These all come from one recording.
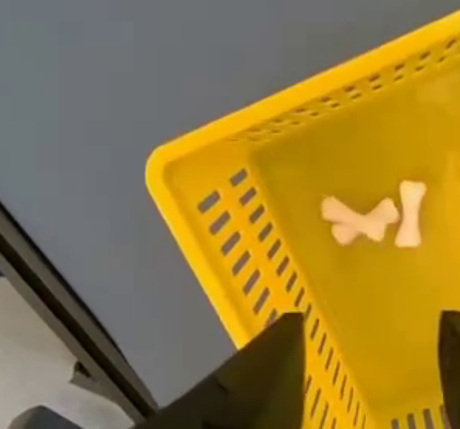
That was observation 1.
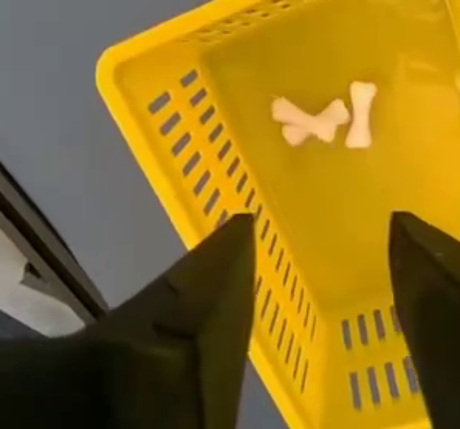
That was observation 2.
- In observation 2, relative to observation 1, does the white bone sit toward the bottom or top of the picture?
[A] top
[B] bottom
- [A]
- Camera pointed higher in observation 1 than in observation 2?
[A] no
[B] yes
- [B]
